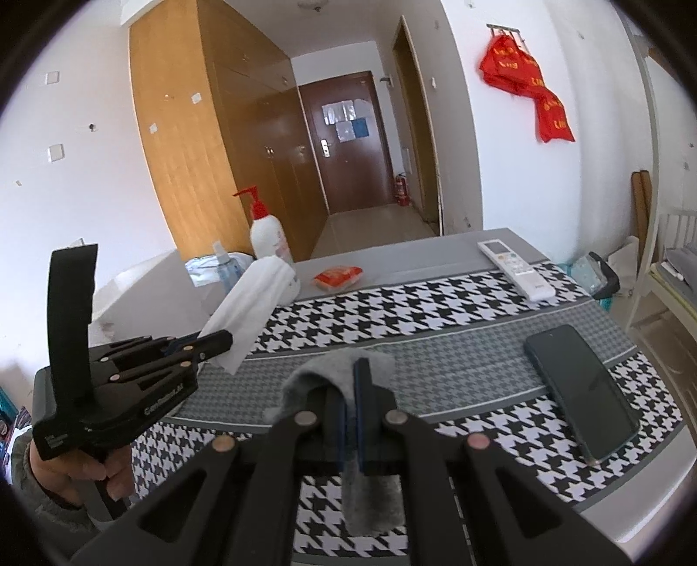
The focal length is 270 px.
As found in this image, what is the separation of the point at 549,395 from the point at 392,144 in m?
3.77

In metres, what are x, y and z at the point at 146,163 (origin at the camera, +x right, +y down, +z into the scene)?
(-1.263, -0.827, 1.151)

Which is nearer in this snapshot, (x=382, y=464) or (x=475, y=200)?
(x=382, y=464)

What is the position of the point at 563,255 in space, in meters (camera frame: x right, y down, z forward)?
(1.338, -0.255, 1.247)

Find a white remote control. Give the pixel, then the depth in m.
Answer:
[514, 270], 0.336 m

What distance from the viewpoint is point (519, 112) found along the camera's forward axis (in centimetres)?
86.8

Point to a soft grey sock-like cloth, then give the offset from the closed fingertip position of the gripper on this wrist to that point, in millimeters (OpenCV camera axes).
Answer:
(344, 370), offset (-3, -8, -29)

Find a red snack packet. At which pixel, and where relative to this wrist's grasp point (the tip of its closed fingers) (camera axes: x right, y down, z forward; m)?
(338, 276), offset (-0.018, -0.068, 0.295)

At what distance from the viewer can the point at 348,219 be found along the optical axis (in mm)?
3423

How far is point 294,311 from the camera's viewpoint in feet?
1.35

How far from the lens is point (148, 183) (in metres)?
1.19

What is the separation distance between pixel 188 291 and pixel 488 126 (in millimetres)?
1336

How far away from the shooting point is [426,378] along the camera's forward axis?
25.1 centimetres

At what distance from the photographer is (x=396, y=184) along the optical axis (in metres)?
3.40

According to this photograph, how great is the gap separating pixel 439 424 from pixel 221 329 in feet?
0.67

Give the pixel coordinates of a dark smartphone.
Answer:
(580, 387)

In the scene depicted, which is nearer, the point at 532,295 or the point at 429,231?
the point at 532,295

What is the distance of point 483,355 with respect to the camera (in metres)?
0.25

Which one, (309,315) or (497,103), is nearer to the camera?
(309,315)

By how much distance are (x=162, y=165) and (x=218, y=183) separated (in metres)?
0.44

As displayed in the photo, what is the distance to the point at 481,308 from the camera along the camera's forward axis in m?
0.32
